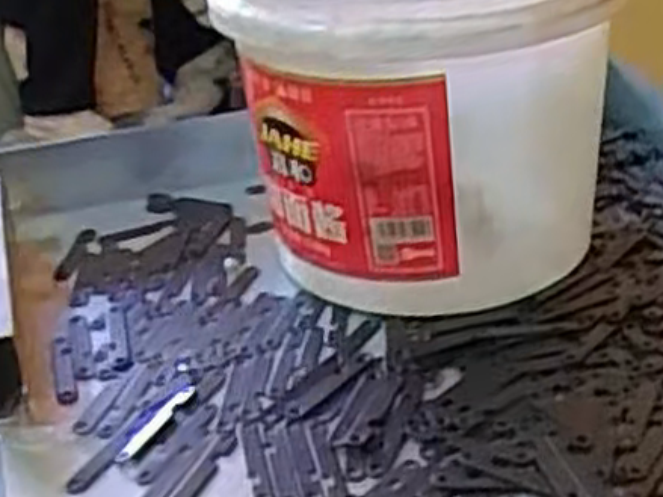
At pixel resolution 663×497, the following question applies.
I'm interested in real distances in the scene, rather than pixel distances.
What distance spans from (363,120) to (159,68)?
235.8 cm

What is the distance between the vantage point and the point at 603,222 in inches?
22.74

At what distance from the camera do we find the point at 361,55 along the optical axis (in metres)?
0.446

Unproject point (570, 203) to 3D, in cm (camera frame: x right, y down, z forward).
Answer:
(11.0, -2.1, 50.5)

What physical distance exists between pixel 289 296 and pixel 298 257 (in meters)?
0.021

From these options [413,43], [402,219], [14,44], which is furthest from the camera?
[14,44]

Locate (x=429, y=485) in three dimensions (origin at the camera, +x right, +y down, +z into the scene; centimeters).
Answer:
(3.7, 8.8, 41.2)

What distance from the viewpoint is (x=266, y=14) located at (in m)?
0.472

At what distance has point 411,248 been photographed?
1.627 ft

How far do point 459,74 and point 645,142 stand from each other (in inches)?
9.71

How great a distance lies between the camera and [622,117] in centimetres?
66.6

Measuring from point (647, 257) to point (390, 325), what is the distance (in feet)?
0.442

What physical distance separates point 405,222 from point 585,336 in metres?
0.094

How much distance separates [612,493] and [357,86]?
0.625ft

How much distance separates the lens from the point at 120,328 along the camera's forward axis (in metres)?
0.527

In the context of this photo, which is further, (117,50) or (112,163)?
(117,50)

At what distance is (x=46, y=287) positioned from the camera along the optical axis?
0.566 metres

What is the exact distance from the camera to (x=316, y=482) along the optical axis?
16.44 inches

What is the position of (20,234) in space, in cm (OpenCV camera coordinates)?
(-17.1, -0.8, 63.1)

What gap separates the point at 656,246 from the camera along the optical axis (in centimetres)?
54.8

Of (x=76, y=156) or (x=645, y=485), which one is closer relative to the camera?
(x=645, y=485)

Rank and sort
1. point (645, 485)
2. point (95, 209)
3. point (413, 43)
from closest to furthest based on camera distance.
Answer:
point (645, 485) < point (413, 43) < point (95, 209)

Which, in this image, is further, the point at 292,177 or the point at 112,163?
the point at 112,163
